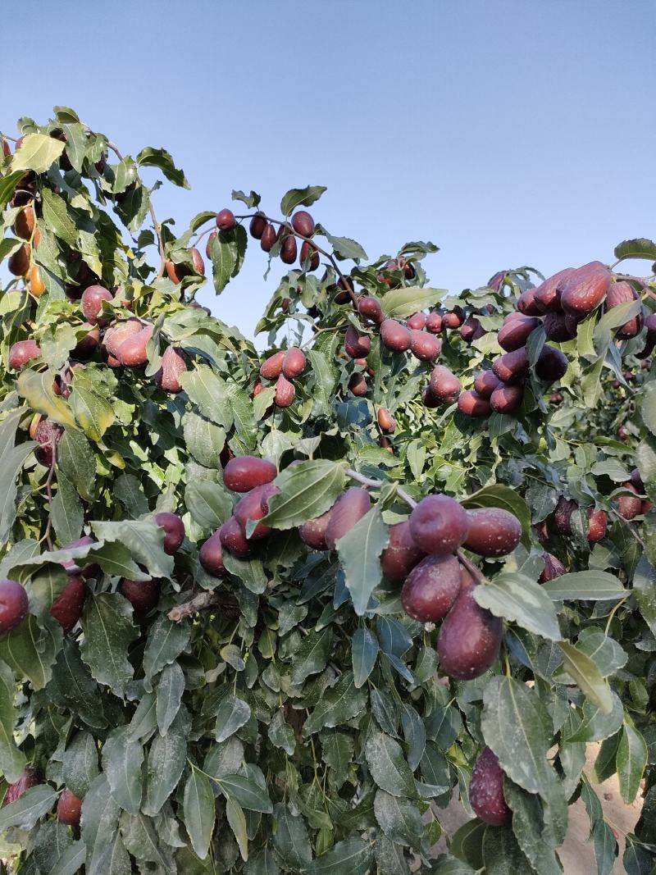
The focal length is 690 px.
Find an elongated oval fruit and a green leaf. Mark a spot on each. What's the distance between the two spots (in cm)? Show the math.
Elongated oval fruit: at (468, 638), depth: about 28.3 cm
Green leaf: at (363, 557), depth: about 28.0 cm
Gap in the image plane: about 5.5 cm
Depth gap = 28.3 - 28.0 = 0.3 cm
Distance = sqrt(gap in the image plane^2 + depth gap^2) = sqrt(5.5^2 + 0.3^2) = 5.5 cm
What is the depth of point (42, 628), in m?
0.325
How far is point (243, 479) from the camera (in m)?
0.383
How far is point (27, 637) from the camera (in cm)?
31.9
